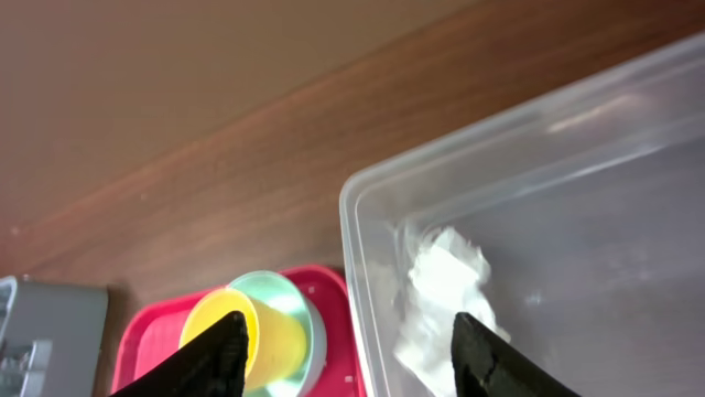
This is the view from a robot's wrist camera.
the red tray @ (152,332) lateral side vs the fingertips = left
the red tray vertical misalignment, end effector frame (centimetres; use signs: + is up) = -24.2
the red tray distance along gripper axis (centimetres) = 23.5
